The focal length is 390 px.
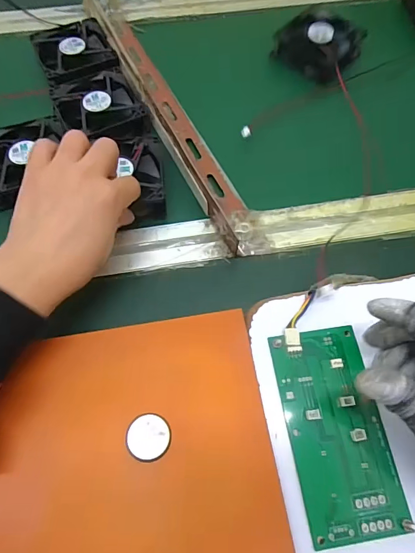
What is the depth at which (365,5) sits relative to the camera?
495 mm

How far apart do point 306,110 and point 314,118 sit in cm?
1.5

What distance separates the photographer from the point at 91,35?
0.446 m

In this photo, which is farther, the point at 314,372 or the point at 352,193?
the point at 352,193

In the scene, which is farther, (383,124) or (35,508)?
(383,124)

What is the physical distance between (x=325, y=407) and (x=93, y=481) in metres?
0.166

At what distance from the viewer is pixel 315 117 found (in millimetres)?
542

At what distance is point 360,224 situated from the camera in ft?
1.181

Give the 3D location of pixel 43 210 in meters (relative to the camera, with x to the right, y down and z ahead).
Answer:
(-0.111, -0.045, 0.265)

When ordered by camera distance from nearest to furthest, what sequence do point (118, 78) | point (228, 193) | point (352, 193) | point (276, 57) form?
point (228, 193) < point (118, 78) < point (276, 57) < point (352, 193)

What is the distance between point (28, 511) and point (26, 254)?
0.541 ft

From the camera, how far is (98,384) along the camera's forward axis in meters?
0.283

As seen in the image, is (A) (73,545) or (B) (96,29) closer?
(A) (73,545)

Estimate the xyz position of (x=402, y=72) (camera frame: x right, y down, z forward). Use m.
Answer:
(0.241, -0.252, 0.481)

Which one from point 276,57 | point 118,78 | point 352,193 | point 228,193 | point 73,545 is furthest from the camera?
point 352,193

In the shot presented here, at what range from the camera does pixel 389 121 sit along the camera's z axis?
50.5cm

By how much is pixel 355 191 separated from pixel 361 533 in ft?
1.415

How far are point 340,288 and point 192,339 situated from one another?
125 mm

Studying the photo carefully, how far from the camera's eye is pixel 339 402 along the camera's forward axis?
271mm

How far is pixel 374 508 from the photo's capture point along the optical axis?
0.248 metres

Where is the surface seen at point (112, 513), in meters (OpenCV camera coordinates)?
(-0.063, 0.158, 0.259)

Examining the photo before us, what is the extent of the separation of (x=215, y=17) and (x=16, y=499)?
54.8 cm

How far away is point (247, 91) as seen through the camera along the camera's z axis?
0.537 meters
